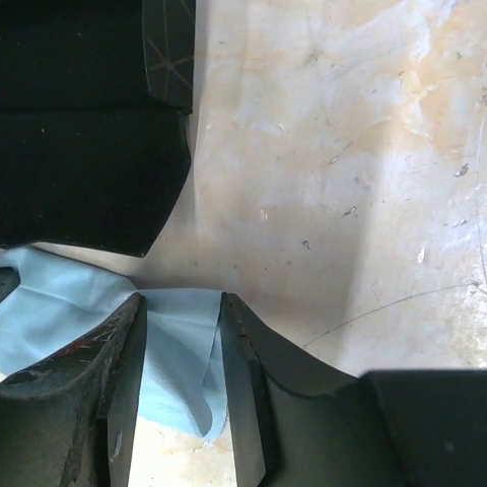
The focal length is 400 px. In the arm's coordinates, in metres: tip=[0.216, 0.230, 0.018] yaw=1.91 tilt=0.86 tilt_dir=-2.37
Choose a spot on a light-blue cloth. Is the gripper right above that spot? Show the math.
Light-blue cloth: pixel (66, 296)
Going straight down, the gripper lands at: (192, 297)
Offset right in the picture ≈ -0.065 m
Offset up in the picture ≈ -0.007 m
Picture right, in the arm's axes = (cos(yaw), sin(yaw)) = (cos(1.91), sin(1.91)) = (-0.333, 0.943)
Picture up, in the arm's axes = (-sin(yaw), cos(yaw)) = (-0.943, -0.333)
Move = offset right × picture right + offset up × picture up = -0.065 × (-0.333, 0.943) + (-0.007) × (-0.943, -0.333) = (0.028, -0.059) m
Target = tip + move = (0.216, 0.230) + (0.028, -0.059) = (0.244, 0.171) m
Length of the move = √(0.028² + (-0.059)²) = 0.065 m
Lined up (within 0.02 m)? 0.065 ≥ 0.02, so no
